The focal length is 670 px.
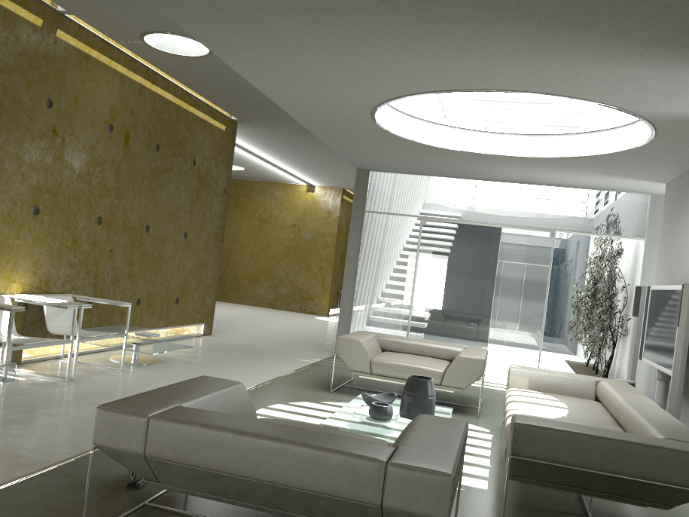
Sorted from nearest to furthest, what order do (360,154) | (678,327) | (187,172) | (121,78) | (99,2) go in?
(678,327), (99,2), (121,78), (360,154), (187,172)

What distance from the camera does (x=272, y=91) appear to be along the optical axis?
5.77m

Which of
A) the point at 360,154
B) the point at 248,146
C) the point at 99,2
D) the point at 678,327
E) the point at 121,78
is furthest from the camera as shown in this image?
the point at 248,146

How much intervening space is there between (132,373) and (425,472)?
4.68 metres

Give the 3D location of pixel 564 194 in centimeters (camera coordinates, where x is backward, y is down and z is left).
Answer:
(-893, -84, -291)

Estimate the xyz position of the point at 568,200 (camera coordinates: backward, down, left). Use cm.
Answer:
(-891, -77, -296)

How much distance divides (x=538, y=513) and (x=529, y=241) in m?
5.56

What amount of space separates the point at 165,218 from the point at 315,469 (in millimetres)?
6496

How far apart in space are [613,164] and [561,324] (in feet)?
26.7

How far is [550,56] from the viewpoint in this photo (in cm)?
413

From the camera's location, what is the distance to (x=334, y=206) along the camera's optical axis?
672 inches

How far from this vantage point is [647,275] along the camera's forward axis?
8651mm

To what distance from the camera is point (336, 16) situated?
3888 millimetres

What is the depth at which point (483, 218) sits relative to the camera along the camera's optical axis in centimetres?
916

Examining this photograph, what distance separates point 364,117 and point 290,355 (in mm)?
3920

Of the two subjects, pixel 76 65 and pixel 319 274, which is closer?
pixel 76 65

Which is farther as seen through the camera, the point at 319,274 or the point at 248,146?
the point at 319,274

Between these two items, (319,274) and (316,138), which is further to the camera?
(319,274)

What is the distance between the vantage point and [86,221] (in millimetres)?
6908

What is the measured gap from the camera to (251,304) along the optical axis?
17.5 metres

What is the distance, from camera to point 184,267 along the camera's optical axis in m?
9.13

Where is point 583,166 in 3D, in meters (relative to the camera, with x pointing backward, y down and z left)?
(-7.42, -1.02, -2.63)

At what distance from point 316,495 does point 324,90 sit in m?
3.78
